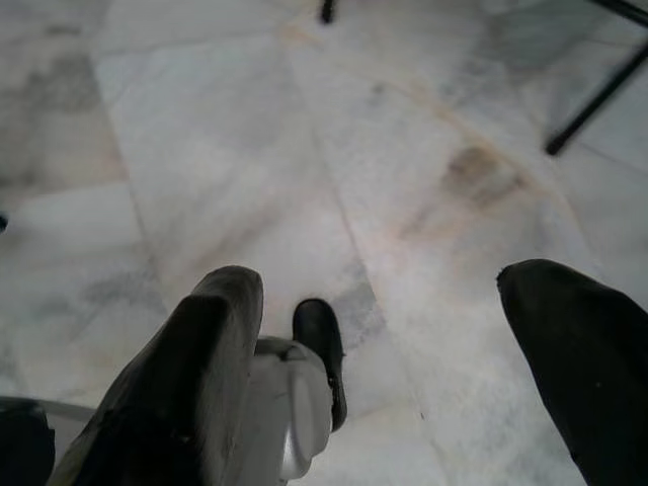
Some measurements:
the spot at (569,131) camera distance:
647mm
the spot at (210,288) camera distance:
82mm
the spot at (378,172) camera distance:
671mm
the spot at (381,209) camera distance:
667mm
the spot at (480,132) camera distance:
663mm
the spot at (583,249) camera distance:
640mm
